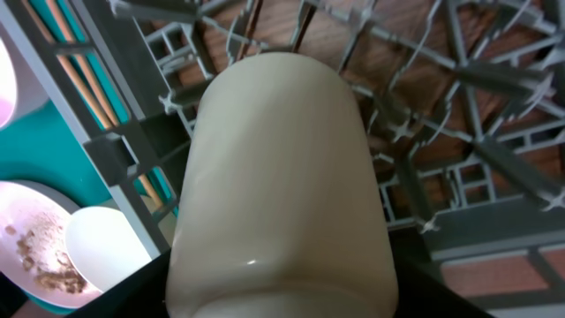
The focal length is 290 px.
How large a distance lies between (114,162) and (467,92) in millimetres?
228

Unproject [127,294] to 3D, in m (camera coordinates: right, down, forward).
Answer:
(-0.033, 0.030, 0.062)

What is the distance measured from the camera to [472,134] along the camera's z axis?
196 mm

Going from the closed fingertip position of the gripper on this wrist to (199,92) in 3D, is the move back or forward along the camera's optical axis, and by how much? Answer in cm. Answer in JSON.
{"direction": "forward", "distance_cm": 7.2}

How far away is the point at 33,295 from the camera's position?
0.383 metres

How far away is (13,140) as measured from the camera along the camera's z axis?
306 mm

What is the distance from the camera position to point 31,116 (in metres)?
0.288

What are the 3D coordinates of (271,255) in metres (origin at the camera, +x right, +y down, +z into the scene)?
(-0.002, 0.021, 0.062)

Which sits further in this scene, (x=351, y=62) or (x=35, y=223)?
(x=35, y=223)

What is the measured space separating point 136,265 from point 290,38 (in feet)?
0.862

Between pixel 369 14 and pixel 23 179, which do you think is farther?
pixel 23 179

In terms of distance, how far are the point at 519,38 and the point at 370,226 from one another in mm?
179

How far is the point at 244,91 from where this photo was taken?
0.311 ft

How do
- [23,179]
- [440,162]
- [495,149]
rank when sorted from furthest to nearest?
1. [23,179]
2. [440,162]
3. [495,149]

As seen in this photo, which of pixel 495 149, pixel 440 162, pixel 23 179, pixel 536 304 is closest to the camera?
pixel 536 304

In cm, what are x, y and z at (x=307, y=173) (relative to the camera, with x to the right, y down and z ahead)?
(0.7, 0.4, 7.5)

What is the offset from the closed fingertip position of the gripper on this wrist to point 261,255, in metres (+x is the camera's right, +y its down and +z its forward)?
(-0.004, -0.014, -0.033)

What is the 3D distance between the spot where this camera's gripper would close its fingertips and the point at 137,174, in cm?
12.7

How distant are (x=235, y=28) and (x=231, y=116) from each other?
12.4 cm

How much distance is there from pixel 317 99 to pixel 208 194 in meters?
0.046

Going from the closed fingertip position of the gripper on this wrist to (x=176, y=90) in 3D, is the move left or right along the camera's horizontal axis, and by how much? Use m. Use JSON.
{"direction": "left", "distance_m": 0.055}

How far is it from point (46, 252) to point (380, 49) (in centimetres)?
42.9

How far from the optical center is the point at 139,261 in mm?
285

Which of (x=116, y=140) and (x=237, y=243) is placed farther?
(x=116, y=140)

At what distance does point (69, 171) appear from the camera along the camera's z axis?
0.306 m

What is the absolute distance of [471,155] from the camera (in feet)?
0.659

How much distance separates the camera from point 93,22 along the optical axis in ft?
0.597
